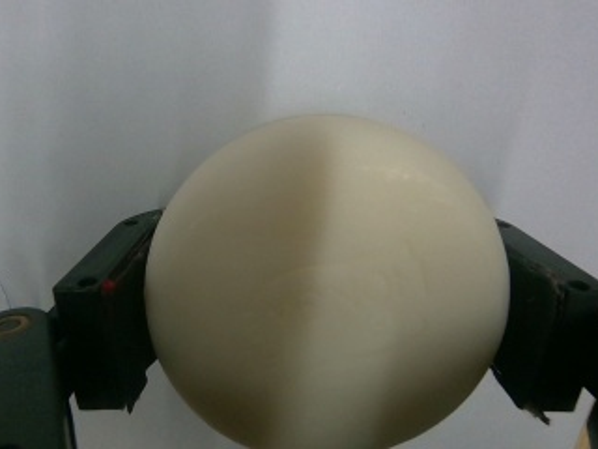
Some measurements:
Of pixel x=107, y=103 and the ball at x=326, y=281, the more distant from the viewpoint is pixel x=107, y=103.
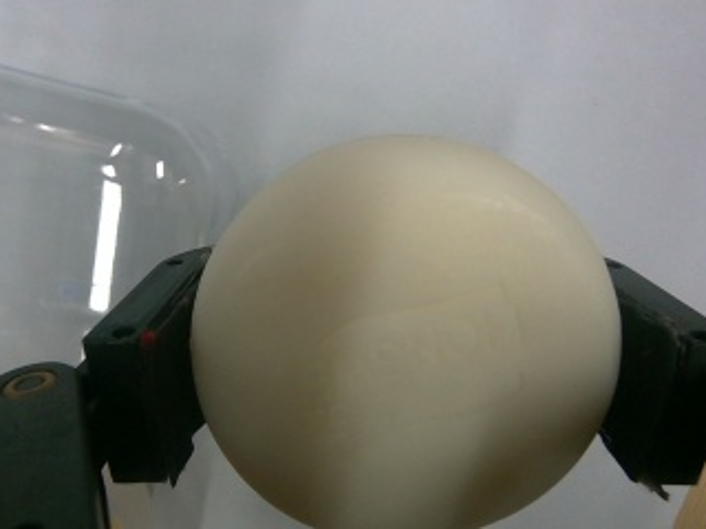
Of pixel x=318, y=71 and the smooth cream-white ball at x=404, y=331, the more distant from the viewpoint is pixel x=318, y=71.
